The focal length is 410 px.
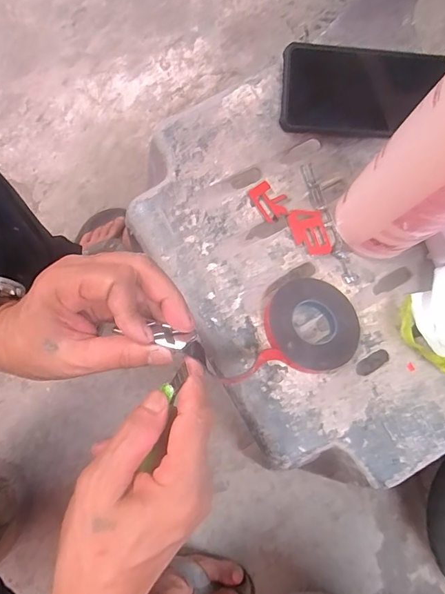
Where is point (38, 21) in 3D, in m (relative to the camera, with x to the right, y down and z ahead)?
(-0.388, -0.583, 0.831)

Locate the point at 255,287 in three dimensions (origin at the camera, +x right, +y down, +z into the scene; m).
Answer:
(0.030, -0.009, 0.377)

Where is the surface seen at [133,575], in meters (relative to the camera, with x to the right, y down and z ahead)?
(-0.046, 0.143, 0.218)

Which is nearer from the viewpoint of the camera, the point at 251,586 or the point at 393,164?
the point at 393,164

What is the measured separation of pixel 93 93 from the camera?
2.646 feet

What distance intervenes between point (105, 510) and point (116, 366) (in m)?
0.081

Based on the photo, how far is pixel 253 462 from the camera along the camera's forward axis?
71.8 centimetres

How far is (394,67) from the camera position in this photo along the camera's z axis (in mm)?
401

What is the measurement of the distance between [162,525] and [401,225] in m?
0.260

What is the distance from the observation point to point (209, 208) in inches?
14.88

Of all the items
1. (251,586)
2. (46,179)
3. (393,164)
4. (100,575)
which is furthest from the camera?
(46,179)

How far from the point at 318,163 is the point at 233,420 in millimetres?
474

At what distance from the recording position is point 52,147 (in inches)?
30.61

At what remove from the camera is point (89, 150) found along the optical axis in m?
0.780

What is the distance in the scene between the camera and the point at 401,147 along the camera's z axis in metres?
0.292

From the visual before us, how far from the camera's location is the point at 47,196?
2.517 ft

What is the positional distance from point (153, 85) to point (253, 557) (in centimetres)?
88.0

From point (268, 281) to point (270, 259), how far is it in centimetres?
2.1

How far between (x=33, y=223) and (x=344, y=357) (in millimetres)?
362

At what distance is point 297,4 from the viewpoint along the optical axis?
0.881 meters

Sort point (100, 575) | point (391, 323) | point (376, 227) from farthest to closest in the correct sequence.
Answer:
1. point (391, 323)
2. point (376, 227)
3. point (100, 575)

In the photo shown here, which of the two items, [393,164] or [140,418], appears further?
[393,164]

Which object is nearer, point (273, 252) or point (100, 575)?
point (100, 575)
